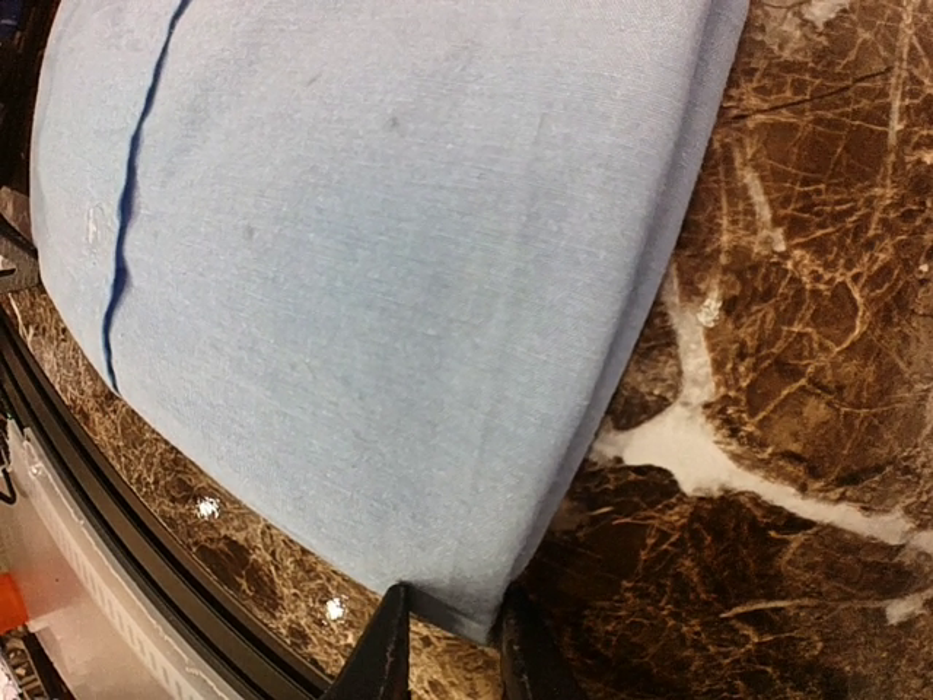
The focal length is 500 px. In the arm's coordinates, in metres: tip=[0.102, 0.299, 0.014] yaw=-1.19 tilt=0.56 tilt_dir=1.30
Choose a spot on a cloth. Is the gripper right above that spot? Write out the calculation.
Cloth: pixel (403, 212)
Going straight down, the gripper lands at: (455, 604)
Gap right in the picture ≈ -0.008 m
Gap up in the picture ≈ 0.077 m
Picture right, in the arm's axes = (cos(yaw), sin(yaw)) = (cos(-1.19), sin(-1.19)) = (0.372, -0.928)
Picture up, in the arm's axes = (-sin(yaw), cos(yaw)) = (0.928, 0.372)
Move = gap right · picture right + gap up · picture up = -0.008 · (0.372, -0.928) + 0.077 · (0.928, 0.372) = (0.068, 0.036) m
New position = tip + move = (0.102, 0.299) + (0.068, 0.036) = (0.170, 0.335) m
Length of the move = √(0.068² + 0.036²) = 0.077 m
Lined up (within 0.02 m)? 0.077 ≥ 0.02, so no
